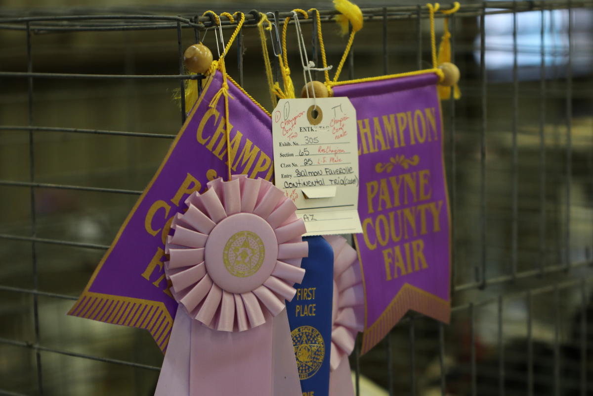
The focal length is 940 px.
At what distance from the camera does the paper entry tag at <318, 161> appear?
Around 75.7 cm
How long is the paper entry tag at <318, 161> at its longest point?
Around 11.0 cm
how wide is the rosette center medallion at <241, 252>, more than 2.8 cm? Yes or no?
Yes
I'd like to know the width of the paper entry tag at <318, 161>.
Around 6.8 cm
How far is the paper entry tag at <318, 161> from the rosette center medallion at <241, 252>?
Around 10.3 cm
